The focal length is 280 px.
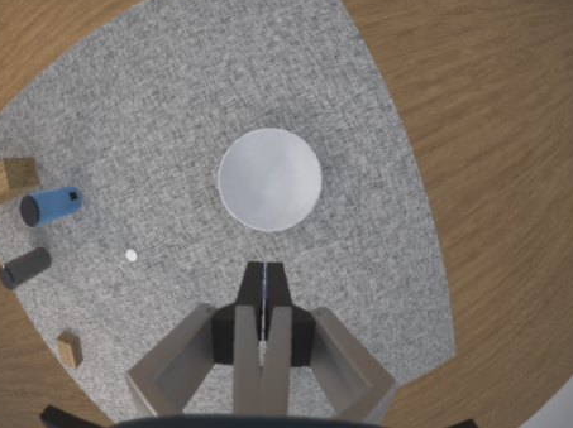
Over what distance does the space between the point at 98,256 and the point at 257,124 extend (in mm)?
410

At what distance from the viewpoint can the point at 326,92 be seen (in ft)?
1.46

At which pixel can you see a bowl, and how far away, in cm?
[270, 179], 46.4 cm

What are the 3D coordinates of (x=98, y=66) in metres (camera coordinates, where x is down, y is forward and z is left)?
(-0.275, 0.390, 0.356)

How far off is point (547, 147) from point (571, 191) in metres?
0.52

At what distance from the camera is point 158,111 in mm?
424

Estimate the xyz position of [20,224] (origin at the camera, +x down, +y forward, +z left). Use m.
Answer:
(0.043, 0.437, 0.608)

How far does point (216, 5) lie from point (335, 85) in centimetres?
26.3

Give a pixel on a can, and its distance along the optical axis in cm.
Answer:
(49, 205), 34.3 cm

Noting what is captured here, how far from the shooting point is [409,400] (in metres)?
1.47

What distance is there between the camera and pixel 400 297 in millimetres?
545

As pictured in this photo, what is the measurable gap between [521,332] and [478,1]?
226.3 cm

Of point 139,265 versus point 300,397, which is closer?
point 139,265

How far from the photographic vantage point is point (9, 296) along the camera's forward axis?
1088 mm

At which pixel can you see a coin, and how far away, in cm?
[132,255], 47.3 cm

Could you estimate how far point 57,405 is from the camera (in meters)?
1.31

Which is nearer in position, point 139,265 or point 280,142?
point 280,142

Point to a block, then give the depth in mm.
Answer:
[3,182], 329 mm

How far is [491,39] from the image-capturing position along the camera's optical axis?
1.02 m

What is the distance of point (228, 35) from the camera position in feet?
1.33

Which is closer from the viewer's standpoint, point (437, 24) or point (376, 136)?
point (376, 136)
